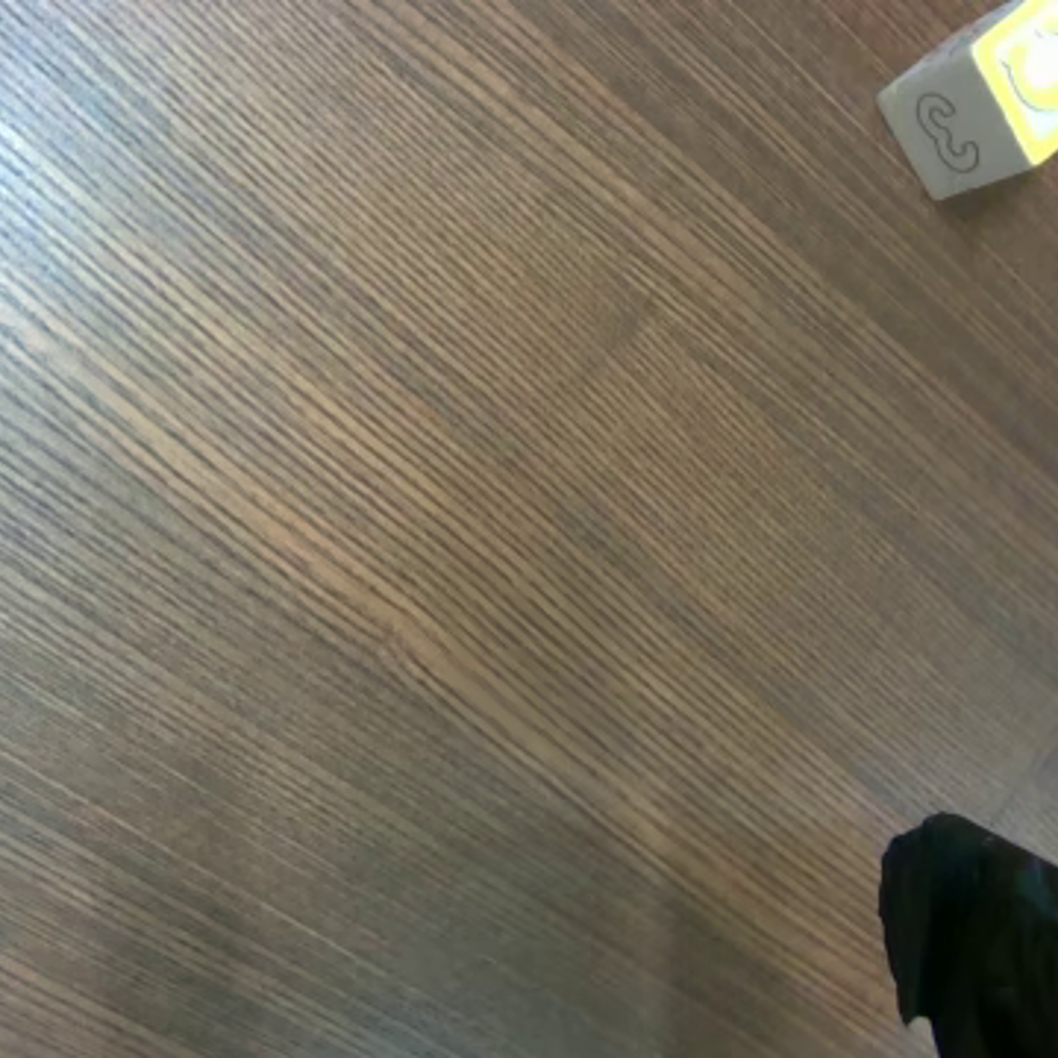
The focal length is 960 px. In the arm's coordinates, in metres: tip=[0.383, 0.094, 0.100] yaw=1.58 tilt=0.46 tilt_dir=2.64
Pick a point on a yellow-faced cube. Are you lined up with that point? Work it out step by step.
Yellow-faced cube: pixel (1003, 95)
Spot straight below the gripper: (325, 657)
Offset right in the image ≈ 0.141 m
Offset up in the image ≈ 0.121 m
Image right, in the arm's axes = (cos(yaw), sin(yaw)) = (cos(1.58), sin(1.58)) = (-0.009, 1.000)
Image up, in the arm's axes = (-sin(yaw), cos(yaw)) = (-1.000, -0.009)
Move = offset right * image right + offset up * image up = 0.141 * (-0.009, 1.000) + 0.121 * (-1.000, -0.009) = (-0.122, 0.140) m
New position = tip + move = (0.383, 0.094) + (-0.122, 0.140) = (0.261, 0.234) m
Distance to move = sqrt((-0.122)^2 + 0.140^2) = 0.186 m
Lined up (within 0.02 m)? 0.186 >= 0.02, so no
